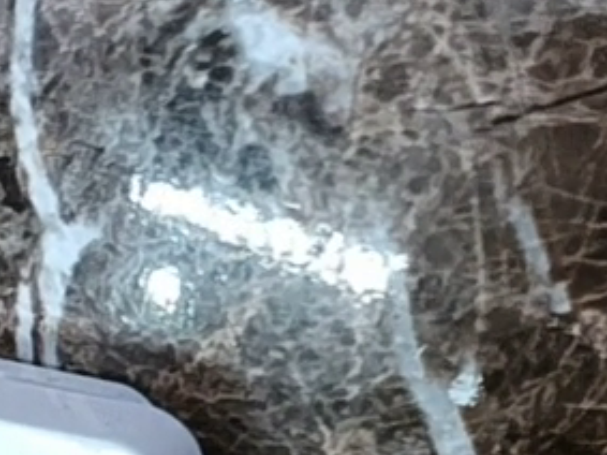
1. Is the spot at (597,380) more distant from the camera than 6 inches?
Nope.
2. Say which is nearer to the lens: the spot at (494,16) or the spot at (209,419).
Looks like the spot at (494,16).
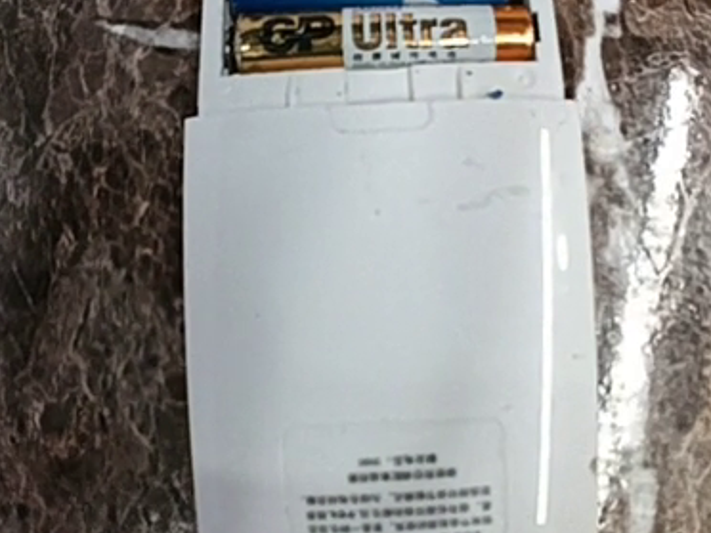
3. Is the spot at (387,442) more distant from the camera than 1.4 inches?
Yep.
4. Say which is nearer to the lens: the spot at (79,325) or the spot at (568,266).
Looks like the spot at (568,266).
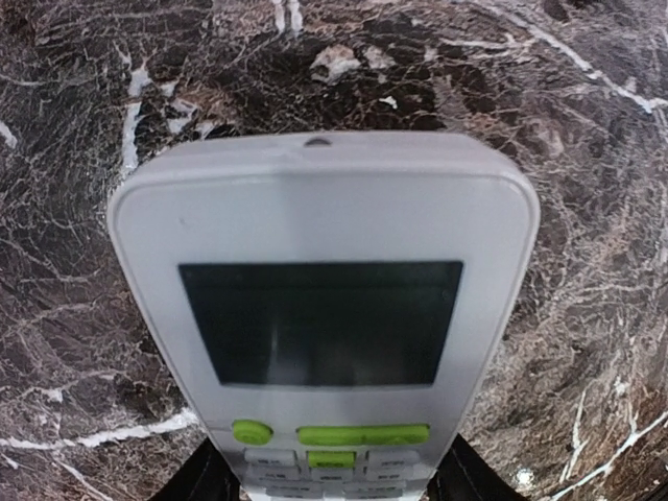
5. Is the spot at (411,427) more distant from the camera than 5 inches?
Nope.
6. Say which is nearer to the lens: the spot at (477,132) or the spot at (409,292).
Looks like the spot at (409,292).
